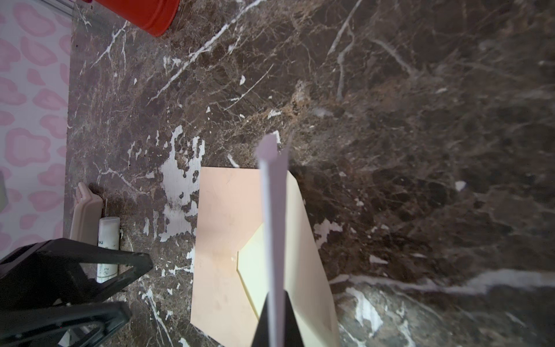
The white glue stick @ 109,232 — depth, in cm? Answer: 29.9 cm
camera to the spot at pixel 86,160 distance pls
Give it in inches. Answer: 16.3 in
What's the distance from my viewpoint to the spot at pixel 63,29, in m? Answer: 0.553 m
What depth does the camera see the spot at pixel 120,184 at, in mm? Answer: 322 mm
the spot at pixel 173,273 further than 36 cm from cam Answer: nope
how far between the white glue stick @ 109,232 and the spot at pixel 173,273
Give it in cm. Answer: 14.9 cm
